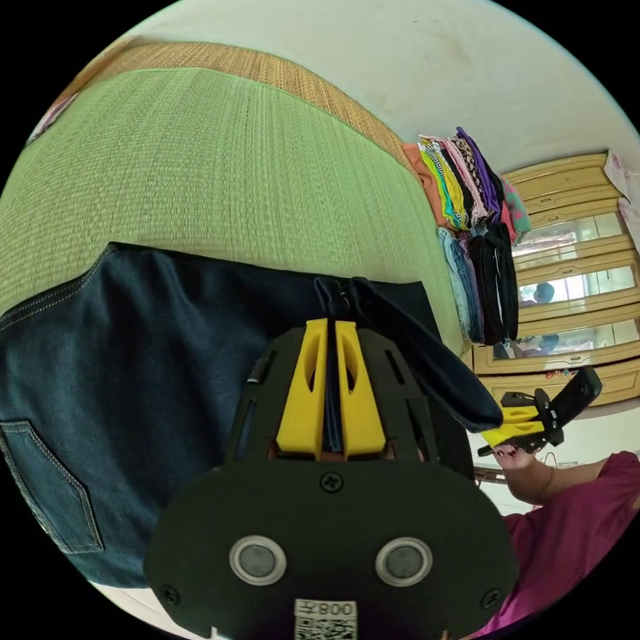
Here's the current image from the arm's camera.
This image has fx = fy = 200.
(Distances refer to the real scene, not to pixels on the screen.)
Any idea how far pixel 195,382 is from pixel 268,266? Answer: 17.2 cm.
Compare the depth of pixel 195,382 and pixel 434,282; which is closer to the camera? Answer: Pixel 195,382.
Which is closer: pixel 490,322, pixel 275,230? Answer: Pixel 275,230.
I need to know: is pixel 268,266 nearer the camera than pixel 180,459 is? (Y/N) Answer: N.
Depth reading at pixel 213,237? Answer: 22.4 cm.
